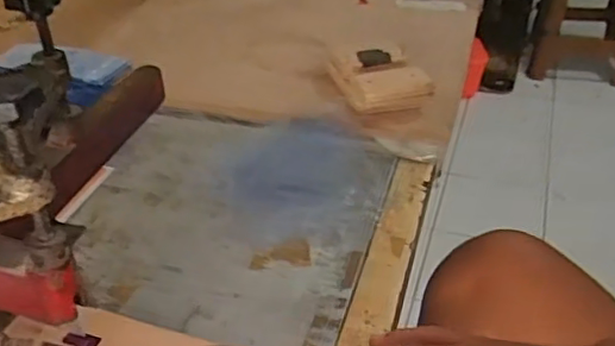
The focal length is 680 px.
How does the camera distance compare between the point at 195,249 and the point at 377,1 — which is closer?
the point at 195,249

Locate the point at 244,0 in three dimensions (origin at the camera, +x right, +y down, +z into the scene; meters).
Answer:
(-0.098, -0.267, 1.052)

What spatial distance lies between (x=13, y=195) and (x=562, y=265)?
530mm

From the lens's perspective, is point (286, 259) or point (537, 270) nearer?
point (286, 259)

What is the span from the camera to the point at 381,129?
728 millimetres

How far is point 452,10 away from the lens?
1021mm

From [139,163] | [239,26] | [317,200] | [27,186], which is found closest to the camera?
[27,186]

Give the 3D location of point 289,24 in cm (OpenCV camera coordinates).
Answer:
(-2.6, -21.0, 96.6)

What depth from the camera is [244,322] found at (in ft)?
1.610

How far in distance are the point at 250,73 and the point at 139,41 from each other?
0.161m

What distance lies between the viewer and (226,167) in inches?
26.17

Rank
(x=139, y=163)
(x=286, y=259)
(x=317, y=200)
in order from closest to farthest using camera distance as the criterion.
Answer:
(x=286, y=259) < (x=317, y=200) < (x=139, y=163)

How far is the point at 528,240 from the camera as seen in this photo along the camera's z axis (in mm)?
690

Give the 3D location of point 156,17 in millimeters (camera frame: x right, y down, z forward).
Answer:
(-222, -229, 987)

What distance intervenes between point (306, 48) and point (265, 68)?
8.1cm

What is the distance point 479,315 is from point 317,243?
0.188 m

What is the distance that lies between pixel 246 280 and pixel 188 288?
0.046 m

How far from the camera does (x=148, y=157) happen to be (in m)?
0.685

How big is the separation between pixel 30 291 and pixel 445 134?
47.8 centimetres

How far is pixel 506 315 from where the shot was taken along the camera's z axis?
25.19 inches

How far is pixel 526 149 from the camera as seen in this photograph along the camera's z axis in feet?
7.759

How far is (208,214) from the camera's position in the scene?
600mm

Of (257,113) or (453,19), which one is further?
(453,19)
